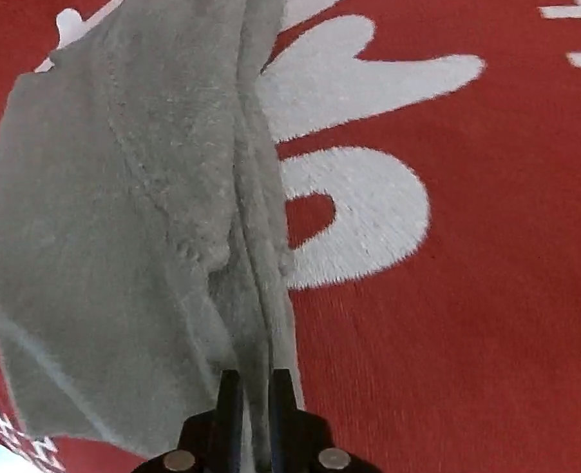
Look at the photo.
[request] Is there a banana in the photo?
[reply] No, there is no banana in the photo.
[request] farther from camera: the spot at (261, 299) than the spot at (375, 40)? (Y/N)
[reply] N
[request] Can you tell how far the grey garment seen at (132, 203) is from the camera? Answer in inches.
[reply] 6 inches
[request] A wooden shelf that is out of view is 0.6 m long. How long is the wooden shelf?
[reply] The wooden shelf is 0.6 m long.
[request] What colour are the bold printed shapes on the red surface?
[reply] White
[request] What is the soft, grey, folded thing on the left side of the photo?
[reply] A piece of grey fabric
